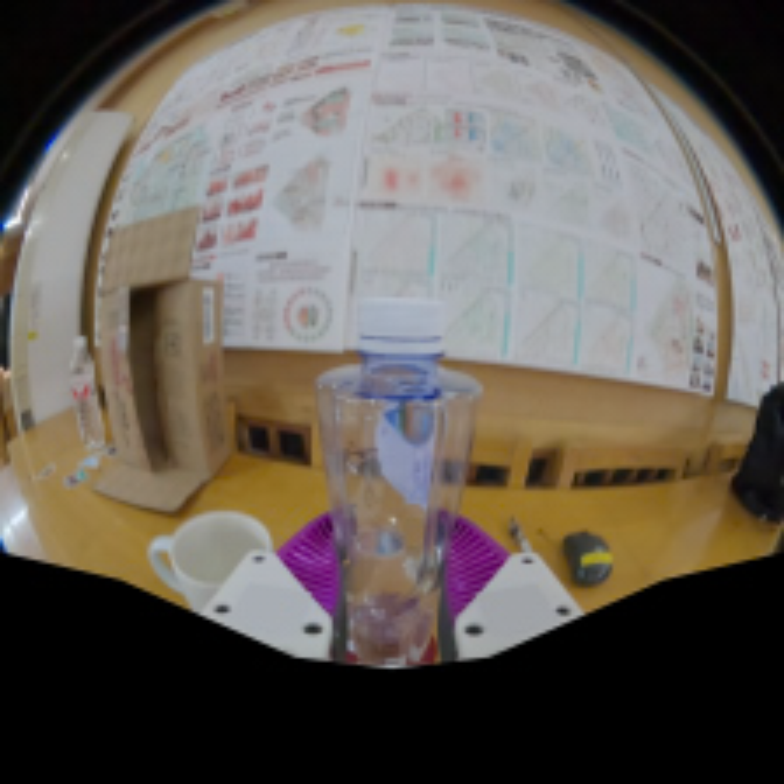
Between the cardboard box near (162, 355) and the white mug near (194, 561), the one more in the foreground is the white mug.
